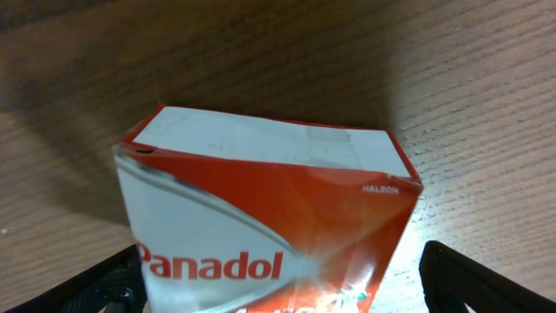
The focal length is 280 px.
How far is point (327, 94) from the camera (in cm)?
8.6
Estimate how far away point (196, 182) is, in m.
0.06
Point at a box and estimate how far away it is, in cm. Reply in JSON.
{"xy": [260, 200], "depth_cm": 6.3}
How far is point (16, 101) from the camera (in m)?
0.08
